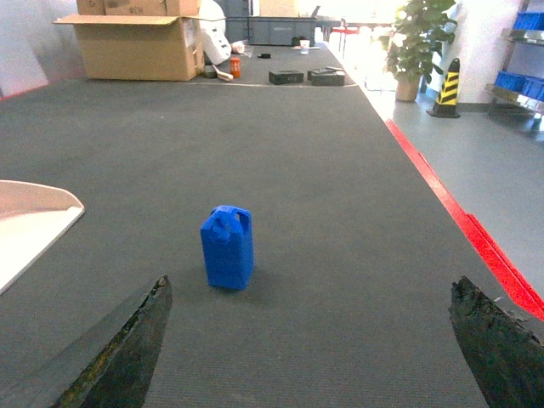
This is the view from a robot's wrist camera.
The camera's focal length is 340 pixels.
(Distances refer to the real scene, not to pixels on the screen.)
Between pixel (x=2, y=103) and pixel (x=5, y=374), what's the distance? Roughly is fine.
Roughly 121 cm

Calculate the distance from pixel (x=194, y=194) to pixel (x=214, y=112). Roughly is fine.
Roughly 54 cm

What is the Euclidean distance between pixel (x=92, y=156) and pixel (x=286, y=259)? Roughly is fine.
Roughly 55 cm

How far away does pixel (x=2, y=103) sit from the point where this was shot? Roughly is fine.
Roughly 115 cm

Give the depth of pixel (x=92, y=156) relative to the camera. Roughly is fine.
Roughly 74 cm

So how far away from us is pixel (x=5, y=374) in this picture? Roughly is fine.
Roughly 30 cm

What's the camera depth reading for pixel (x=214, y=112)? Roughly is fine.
Roughly 106 cm

